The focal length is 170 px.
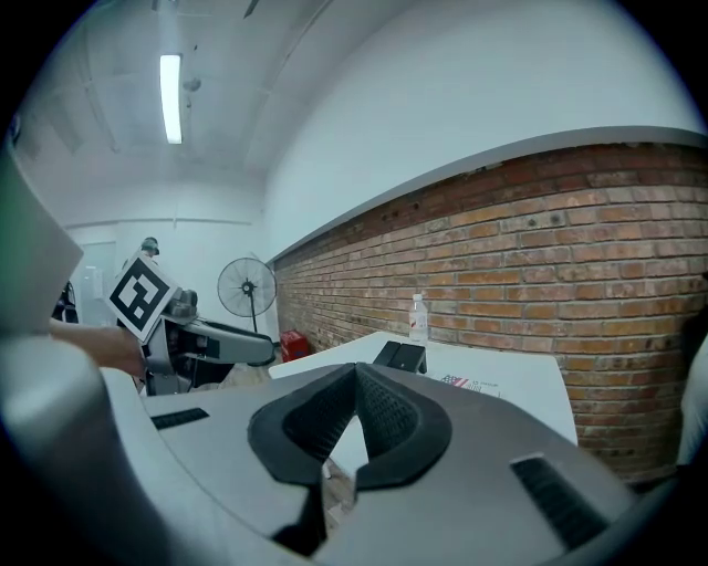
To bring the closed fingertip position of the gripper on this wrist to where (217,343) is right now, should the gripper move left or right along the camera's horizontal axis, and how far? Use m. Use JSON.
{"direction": "left", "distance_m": 0.137}

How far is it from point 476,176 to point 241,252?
9.941 feet

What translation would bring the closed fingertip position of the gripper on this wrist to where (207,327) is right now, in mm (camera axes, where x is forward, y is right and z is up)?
(34, -151, 4)

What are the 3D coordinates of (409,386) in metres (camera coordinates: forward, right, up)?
(0.077, 0.028, -0.054)

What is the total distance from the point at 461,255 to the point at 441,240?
108 millimetres

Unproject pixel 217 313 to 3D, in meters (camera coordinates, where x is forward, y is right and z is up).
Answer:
(2.140, -2.141, -0.489)

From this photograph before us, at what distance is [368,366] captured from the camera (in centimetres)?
9.9

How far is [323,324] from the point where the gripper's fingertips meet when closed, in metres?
1.392

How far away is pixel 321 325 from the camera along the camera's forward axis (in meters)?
1.462

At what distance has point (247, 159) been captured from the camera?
219.5 centimetres

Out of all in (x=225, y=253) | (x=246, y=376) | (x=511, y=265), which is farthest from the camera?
(x=225, y=253)

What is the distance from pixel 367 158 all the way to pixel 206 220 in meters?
2.774

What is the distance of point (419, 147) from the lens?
0.534 metres

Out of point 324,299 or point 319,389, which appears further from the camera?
point 324,299

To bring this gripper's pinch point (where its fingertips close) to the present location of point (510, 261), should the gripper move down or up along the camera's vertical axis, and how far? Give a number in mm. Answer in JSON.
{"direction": "up", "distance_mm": 124}

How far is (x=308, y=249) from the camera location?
158.6cm

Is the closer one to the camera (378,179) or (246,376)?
(378,179)

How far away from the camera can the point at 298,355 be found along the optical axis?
4.859 feet

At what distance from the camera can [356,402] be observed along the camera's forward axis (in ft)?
0.316

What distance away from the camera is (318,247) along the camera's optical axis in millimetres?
1441

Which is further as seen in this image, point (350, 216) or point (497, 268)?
point (350, 216)

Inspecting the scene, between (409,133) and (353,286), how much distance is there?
89.6cm

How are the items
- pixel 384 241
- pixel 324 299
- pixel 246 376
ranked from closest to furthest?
pixel 384 241 → pixel 324 299 → pixel 246 376

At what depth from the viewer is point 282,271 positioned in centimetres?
226.1

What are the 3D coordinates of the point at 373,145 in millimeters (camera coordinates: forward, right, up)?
(709, 90, 695)

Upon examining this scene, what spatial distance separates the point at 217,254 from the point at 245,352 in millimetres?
2917

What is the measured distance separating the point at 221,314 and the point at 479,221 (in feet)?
10.292
